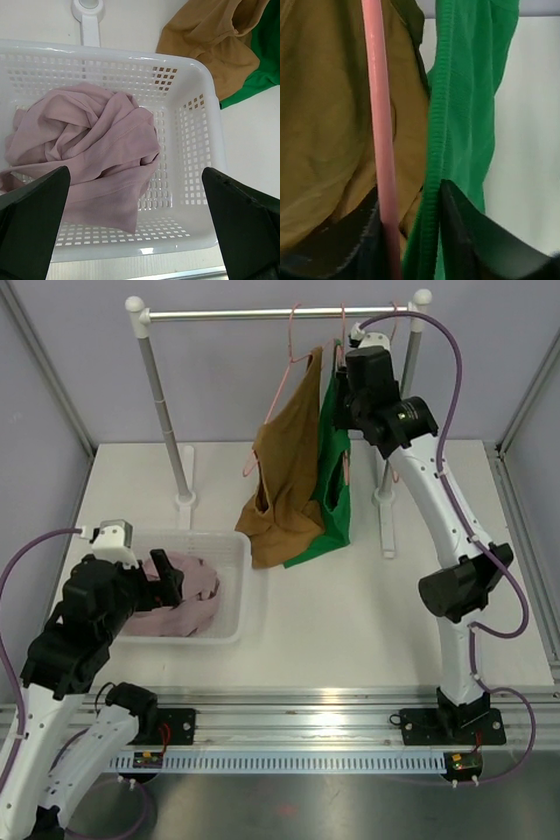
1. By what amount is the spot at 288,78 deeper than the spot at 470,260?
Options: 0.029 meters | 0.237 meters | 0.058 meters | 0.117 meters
0.117 meters
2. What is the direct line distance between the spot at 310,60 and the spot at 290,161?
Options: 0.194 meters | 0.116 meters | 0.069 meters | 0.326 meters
0.069 meters
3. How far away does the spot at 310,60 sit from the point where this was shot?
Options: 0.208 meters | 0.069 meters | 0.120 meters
0.208 meters
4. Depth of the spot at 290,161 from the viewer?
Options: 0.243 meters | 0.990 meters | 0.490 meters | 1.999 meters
0.243 meters
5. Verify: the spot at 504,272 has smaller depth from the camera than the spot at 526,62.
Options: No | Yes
Yes
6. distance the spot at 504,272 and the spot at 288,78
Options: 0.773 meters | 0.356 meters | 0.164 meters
0.164 meters
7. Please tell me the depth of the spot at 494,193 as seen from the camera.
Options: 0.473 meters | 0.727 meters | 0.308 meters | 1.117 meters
0.473 meters
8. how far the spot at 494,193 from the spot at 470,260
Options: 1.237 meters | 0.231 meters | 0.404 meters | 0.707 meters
0.404 meters
